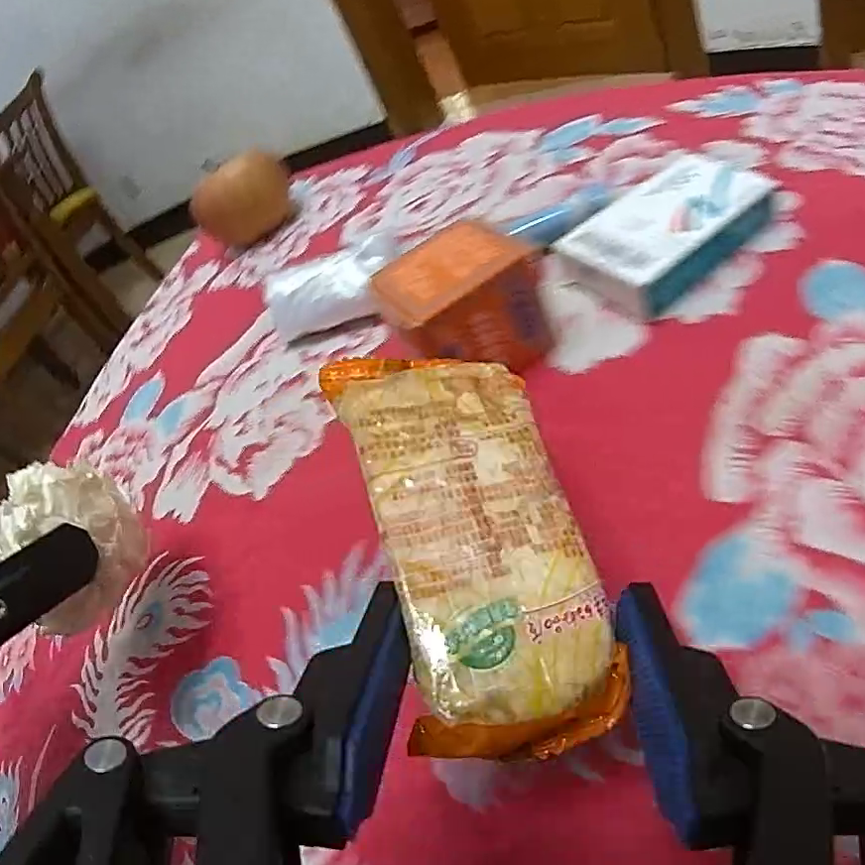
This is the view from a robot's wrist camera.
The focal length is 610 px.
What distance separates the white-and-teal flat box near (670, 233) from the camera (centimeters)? Roughly 21.8 centimeters.
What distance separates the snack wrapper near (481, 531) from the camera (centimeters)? Roughly 11.8 centimeters.
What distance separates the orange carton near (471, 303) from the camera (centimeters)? Roughly 19.2 centimeters.
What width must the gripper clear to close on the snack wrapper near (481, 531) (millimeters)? The snack wrapper near (481, 531): about 39 millimeters.
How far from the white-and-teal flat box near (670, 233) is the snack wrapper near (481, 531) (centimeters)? 15.5 centimeters or so.
